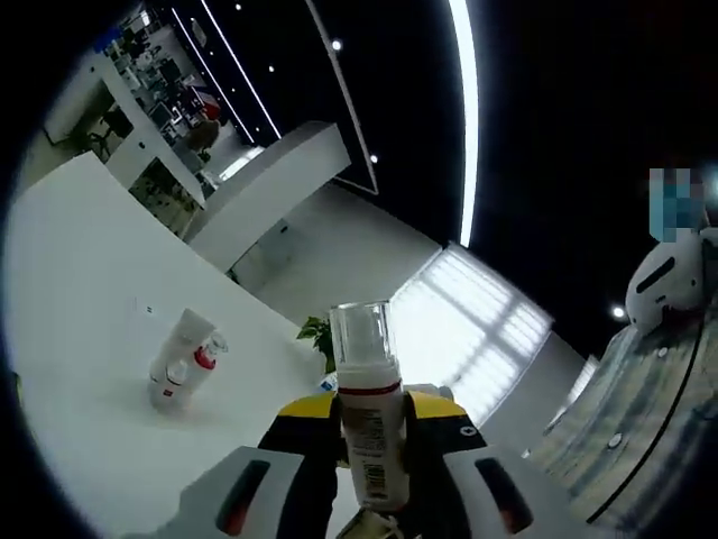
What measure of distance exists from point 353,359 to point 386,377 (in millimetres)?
16

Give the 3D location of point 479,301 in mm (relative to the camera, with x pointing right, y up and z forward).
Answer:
(1245, -195, 2489)

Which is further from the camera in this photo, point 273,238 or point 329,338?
point 273,238

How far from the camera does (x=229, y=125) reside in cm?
414.8

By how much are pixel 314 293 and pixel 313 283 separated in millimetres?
145

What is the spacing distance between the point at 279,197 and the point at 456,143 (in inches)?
80.79

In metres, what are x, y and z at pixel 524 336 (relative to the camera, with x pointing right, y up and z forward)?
(1.726, -0.580, 2.198)

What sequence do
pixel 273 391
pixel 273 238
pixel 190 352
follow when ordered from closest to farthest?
1. pixel 190 352
2. pixel 273 391
3. pixel 273 238

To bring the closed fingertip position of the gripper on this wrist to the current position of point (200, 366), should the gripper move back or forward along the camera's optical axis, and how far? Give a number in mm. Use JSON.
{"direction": "forward", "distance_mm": 157}

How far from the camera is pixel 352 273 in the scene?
2952 millimetres

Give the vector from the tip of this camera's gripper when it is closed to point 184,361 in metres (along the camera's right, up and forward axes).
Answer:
(-0.270, -0.062, 0.132)

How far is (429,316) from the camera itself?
2.545m

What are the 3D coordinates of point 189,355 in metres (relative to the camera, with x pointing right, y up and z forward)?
(-0.273, -0.107, 0.269)

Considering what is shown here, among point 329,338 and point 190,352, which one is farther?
point 329,338

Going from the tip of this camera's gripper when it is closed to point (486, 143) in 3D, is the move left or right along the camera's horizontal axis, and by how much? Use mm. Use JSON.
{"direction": "right", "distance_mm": 1065}

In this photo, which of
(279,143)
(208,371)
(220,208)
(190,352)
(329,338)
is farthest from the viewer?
(279,143)

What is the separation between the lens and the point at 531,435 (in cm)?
168.9

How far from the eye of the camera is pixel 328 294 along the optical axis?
113.60 inches

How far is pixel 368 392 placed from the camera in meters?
0.096

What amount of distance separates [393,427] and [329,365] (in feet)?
3.315

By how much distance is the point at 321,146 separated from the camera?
2454 millimetres

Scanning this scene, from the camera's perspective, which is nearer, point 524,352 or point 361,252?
point 524,352

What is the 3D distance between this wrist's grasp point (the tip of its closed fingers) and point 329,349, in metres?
0.986

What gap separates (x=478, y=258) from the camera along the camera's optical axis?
2.725 meters

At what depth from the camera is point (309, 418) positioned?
0.082 metres

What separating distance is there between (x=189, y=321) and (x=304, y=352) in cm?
111.2

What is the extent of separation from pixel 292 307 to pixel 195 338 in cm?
274.2
